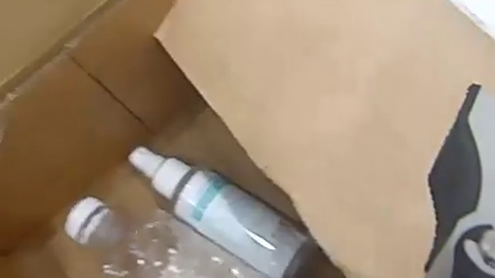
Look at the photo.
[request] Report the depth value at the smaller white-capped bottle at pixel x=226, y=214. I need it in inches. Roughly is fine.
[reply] Its depth is about 14 inches.
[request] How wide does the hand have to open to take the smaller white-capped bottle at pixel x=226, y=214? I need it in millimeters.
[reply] I'd say 38 millimeters.
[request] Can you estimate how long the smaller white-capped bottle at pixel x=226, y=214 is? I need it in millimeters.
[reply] Around 140 millimeters, longest side.
